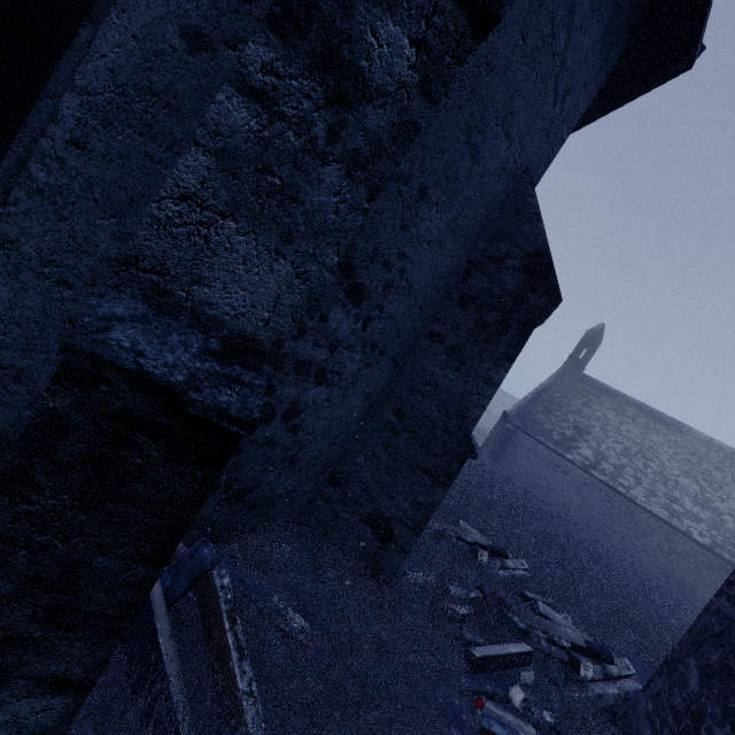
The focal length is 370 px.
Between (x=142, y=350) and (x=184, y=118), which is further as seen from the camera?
(x=184, y=118)

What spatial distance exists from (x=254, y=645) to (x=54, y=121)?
3580 mm

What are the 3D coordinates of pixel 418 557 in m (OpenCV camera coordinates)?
(0.74, 2.75, 5.32)

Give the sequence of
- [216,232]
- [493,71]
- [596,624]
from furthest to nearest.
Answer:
[596,624] > [493,71] > [216,232]

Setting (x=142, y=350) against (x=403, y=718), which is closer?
(x=142, y=350)

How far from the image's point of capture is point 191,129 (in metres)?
2.05

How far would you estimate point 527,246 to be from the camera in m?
3.98

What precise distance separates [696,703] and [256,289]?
19.3 feet

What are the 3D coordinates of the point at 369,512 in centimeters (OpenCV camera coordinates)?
(2, 169, 427)

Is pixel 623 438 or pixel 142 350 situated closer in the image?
pixel 142 350

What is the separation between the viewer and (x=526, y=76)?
3.27m

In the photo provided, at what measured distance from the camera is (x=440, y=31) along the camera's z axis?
4.57 ft

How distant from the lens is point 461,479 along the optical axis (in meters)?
11.8

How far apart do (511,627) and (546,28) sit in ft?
21.9

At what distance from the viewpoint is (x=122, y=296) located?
1204mm

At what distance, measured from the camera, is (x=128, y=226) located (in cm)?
210

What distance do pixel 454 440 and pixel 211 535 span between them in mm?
2603

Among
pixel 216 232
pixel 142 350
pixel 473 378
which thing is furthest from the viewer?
pixel 473 378

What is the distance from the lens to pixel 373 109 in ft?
4.50

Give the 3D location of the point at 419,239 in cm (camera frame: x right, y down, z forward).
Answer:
(48, -117, 337)

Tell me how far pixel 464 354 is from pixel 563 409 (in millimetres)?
24886

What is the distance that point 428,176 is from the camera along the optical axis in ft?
9.96

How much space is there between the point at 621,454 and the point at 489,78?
1014 inches
